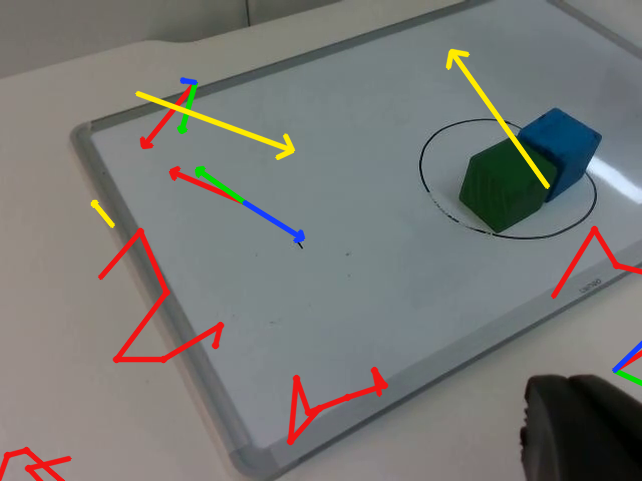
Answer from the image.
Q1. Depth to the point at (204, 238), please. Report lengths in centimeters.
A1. 50.8

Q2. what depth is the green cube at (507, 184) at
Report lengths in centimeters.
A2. 47.8

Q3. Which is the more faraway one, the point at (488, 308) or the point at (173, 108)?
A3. point at (173, 108)

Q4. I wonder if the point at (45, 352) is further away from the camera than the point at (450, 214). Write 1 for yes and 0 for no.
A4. 0

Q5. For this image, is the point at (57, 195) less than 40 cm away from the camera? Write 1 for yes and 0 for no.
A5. 0

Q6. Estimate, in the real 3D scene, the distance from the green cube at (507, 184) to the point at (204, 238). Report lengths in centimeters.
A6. 24.6

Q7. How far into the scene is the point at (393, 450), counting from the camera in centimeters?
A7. 39.4

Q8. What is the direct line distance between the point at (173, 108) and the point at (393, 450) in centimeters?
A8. 40.3

